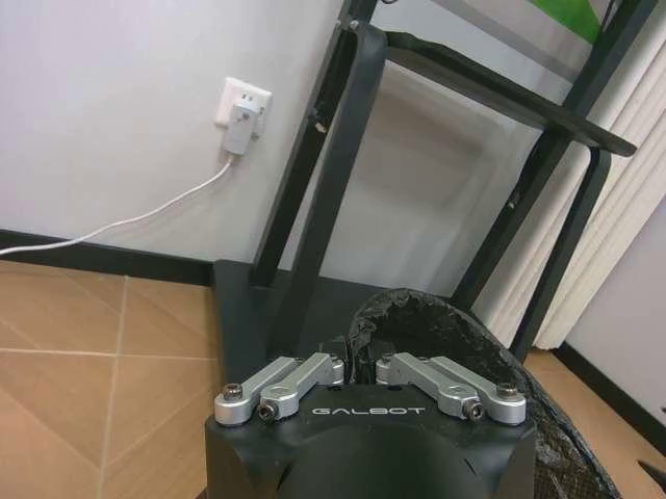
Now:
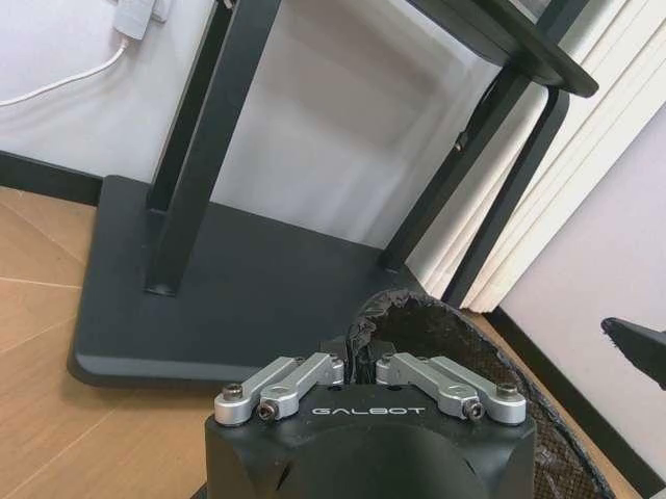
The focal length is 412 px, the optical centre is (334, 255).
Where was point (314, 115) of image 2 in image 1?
[379, 190]
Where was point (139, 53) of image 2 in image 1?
[240, 163]
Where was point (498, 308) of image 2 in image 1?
[565, 342]
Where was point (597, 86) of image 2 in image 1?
[635, 146]
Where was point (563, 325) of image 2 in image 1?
[637, 357]
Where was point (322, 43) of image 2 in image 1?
[382, 132]
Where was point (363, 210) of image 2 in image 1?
[426, 264]
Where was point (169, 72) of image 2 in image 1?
[262, 173]
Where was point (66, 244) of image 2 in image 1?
[191, 323]
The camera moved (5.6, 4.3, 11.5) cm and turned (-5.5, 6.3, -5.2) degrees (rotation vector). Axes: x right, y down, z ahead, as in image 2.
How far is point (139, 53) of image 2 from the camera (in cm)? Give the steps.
In image 1: (240, 163)
Lens distortion: small
Corrected for the turn = (240, 163) rotated by (5.5, -6.3, 5.2) degrees = (199, 106)
Disparity in x = 199 − 139 = 60 px
Pixels from centre = 199 − 334 = -135 px
Depth = (focal length × move right − pixels from centre × move ahead) / disparity = (412 × 5.6 − (-135) × 11.5) / 60 = (2307.2 − (-1552.5)) / 60 = 3859.7 / 60 = 64.3 cm
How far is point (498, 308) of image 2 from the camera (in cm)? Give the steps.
In image 1: (565, 342)
Lens distortion: small
Corrected for the turn = (565, 342) rotated by (5.5, -6.3, 5.2) degrees = (499, 315)
Disparity in y = 315 − 308 = 7 px, too small to triangulate
Depth by eye ≈ 123.8 cm
